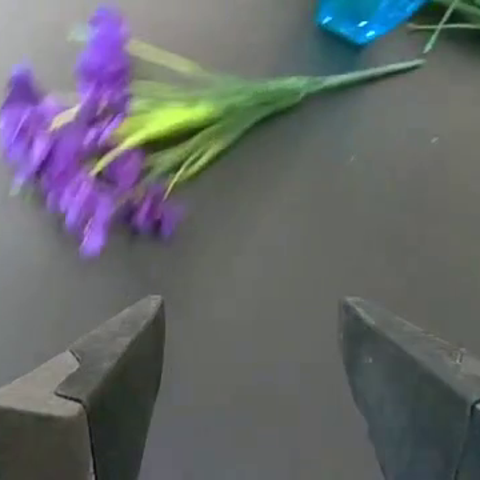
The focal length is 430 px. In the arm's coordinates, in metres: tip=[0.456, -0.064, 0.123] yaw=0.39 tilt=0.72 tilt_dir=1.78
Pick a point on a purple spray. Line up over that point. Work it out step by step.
Purple spray: at (88, 159)
Spot straight below the gripper: (199, 364)
Error right in the picture ~ -0.064 m
Error up in the picture ~ 0.102 m
Picture right, in the arm's axes = (cos(yaw), sin(yaw)) = (cos(0.39), sin(0.39)) = (0.925, 0.380)
Picture up, in the arm's axes = (-sin(yaw), cos(yaw)) = (-0.380, 0.925)
Move = error right * picture right + error up * picture up = -0.064 * (0.925, 0.380) + 0.102 * (-0.380, 0.925) = (-0.098, 0.070) m
Target = tip + move = (0.456, -0.064) + (-0.098, 0.070) = (0.358, 0.006) m
Distance to move = sqrt((-0.098)**2 + 0.070**2) = 0.120 m
Lined up before moving (within 0.02 m)? 0.120 >= 0.02, so no
